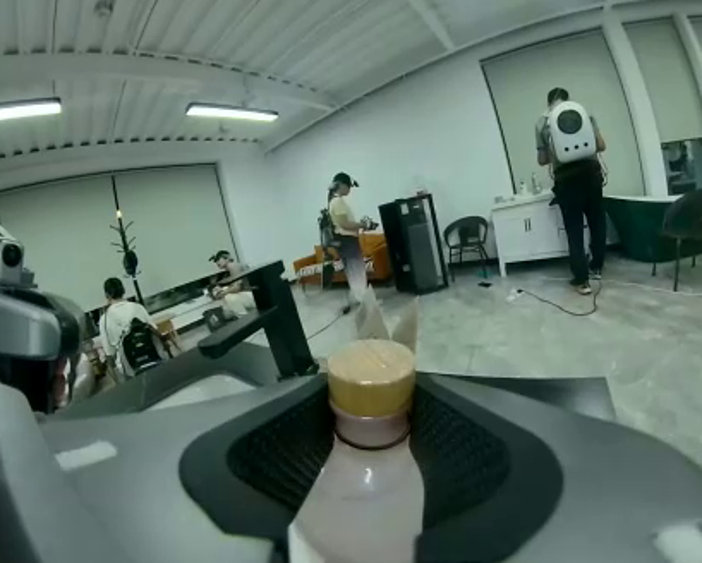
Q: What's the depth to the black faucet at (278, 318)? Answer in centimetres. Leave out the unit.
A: 36.2
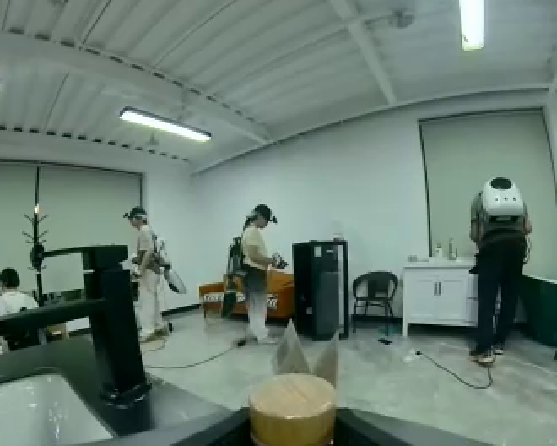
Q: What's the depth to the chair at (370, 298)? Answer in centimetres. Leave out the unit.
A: 271.3
